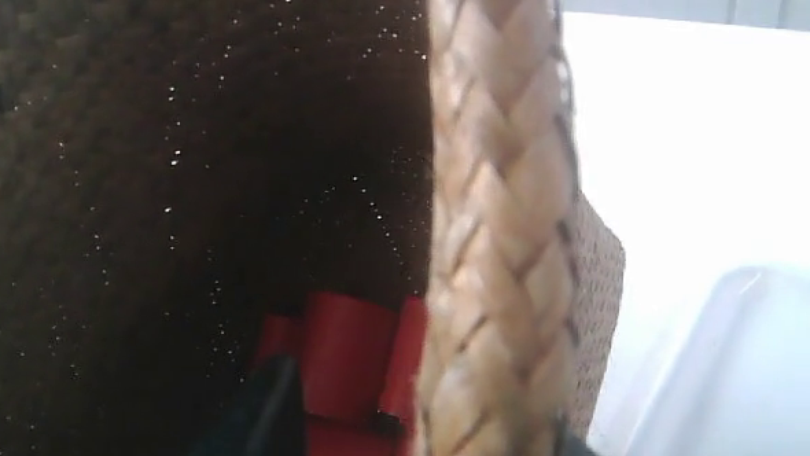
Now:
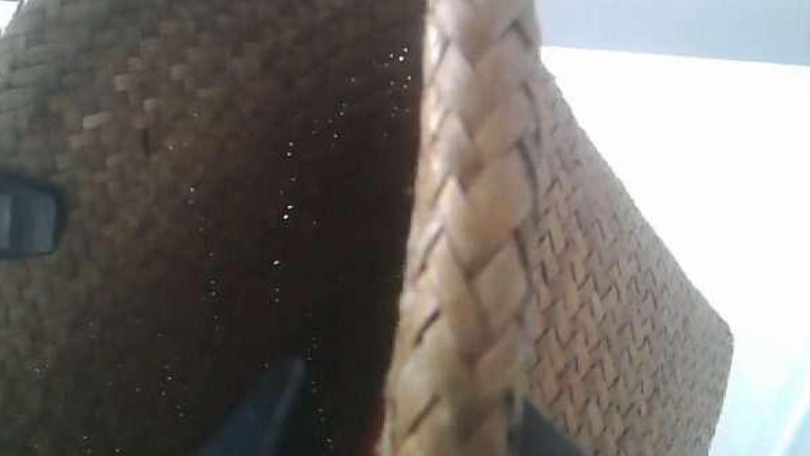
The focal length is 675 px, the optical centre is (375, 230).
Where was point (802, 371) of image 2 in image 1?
[659, 335]
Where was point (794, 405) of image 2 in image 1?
[651, 371]
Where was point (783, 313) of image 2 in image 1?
[642, 275]
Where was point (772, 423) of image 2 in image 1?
[629, 391]
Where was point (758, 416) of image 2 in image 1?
[617, 385]
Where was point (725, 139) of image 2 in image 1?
[591, 92]
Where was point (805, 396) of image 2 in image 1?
[661, 361]
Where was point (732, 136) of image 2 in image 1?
[598, 89]
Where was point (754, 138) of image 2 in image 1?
[619, 90]
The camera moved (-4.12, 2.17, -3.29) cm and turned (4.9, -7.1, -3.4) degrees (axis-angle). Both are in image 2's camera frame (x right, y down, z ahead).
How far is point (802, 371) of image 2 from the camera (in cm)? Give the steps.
Same point in image 1: (659, 335)
Lens distortion: small
Corrected for the turn = (659, 335) rotated by (-4.9, 7.1, 3.4) degrees = (761, 425)
Parallax in y = 425 - 371 = 54 px
Pixels from centre = 425 - 230 = 195 px
Depth = (focal length * move down - pixels from centre * move ahead) / parallax = (675 * 2.17 - 195 * (-3.29)) / 54 = (1464.75 - (-641.55)) / 54 = 2106.3 / 54 = 39.0 cm
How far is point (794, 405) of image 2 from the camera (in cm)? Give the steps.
Same point in image 1: (651, 371)
Lens distortion: small
Corrected for the turn = (651, 371) rotated by (-4.9, 7.1, 3.4) degrees = (751, 464)
Parallax in y = 464 - 405 = 59 px
Pixels from centre = 464 - 230 = 234 px
Depth = (focal length * move down - pixels from centre * move ahead) / parallax = (675 * 2.17 - 234 * (-3.29)) / 59 = (1464.75 - (-769.86)) / 59 = 2234.61 / 59 = 37.9 cm
